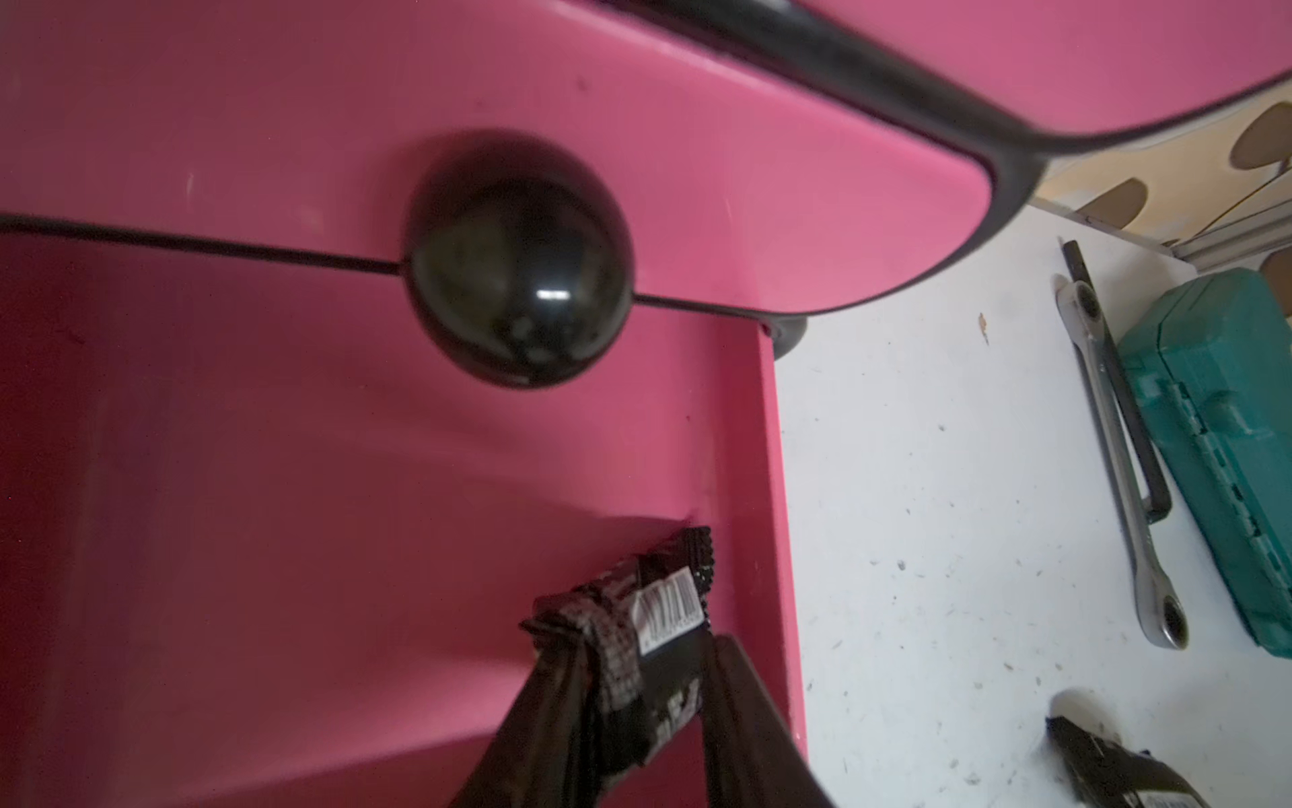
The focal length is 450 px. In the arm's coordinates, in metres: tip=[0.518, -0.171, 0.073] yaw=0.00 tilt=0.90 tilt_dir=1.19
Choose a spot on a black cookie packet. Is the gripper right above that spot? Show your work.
Black cookie packet: pixel (663, 607)
Where the gripper would land: (631, 651)
Error right in the picture ≈ 0.012 m
Error up in the picture ≈ 0.008 m
Picture right, in the arm's axes = (cos(yaw), sin(yaw)) = (cos(0.00), sin(0.00)) = (1.000, 0.000)
Picture up, in the arm's axes = (-sin(yaw), cos(yaw)) = (0.000, 1.000)
Move = error right × picture right + error up × picture up = 0.012 × (1.000, 0.000) + 0.008 × (0.000, 1.000) = (0.012, 0.008) m
Target = tip + move = (0.518, -0.171) + (0.012, 0.008) = (0.530, -0.163) m
Length of the move = √(0.012² + 0.008²) = 0.014 m
Lined up (within 0.02 m)? 0.014 < 0.02, so yes
